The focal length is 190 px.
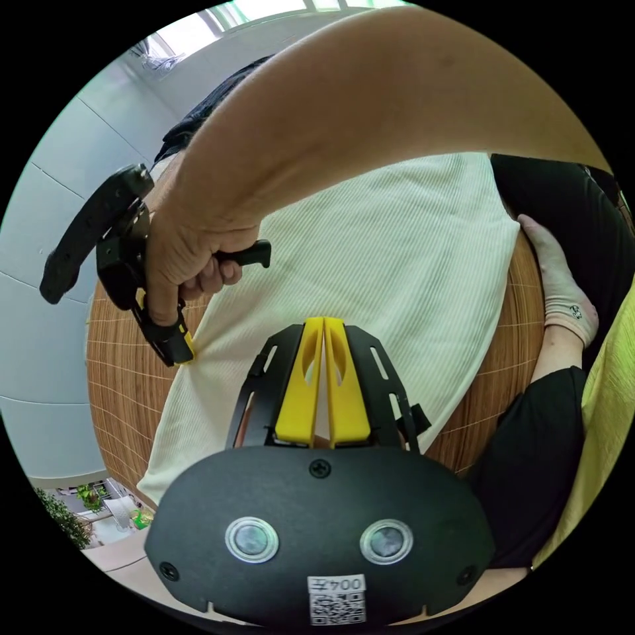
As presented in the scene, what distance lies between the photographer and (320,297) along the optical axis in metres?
0.224

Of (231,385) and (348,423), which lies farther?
(231,385)

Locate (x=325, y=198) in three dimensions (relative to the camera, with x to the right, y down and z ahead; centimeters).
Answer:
(0.5, -18.4, 24.0)

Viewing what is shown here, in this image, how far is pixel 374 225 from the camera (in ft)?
0.746

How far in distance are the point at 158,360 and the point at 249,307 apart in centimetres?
26.1

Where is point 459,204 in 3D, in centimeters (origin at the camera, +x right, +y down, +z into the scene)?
(22.4, -19.2, 21.7)

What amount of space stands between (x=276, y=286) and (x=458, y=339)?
236 mm

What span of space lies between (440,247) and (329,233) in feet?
0.501

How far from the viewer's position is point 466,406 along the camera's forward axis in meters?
0.195

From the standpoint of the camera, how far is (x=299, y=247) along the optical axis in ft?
0.776

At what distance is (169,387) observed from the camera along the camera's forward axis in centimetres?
27.2

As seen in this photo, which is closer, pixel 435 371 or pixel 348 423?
pixel 348 423

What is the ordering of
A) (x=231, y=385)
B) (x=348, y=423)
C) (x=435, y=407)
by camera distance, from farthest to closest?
(x=231, y=385)
(x=435, y=407)
(x=348, y=423)

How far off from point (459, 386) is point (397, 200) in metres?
0.267

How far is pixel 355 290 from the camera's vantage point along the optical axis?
0.218 m

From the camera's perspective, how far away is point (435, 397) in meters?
0.176

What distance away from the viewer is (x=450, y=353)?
0.184 metres

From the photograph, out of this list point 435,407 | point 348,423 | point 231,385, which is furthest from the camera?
point 231,385

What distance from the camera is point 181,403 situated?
0.234 m

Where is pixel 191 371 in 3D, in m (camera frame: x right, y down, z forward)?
(-0.195, 0.073, 0.234)

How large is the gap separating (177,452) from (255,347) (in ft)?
0.892

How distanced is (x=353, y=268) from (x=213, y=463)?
0.223m

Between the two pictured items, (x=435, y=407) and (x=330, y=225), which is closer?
(x=435, y=407)
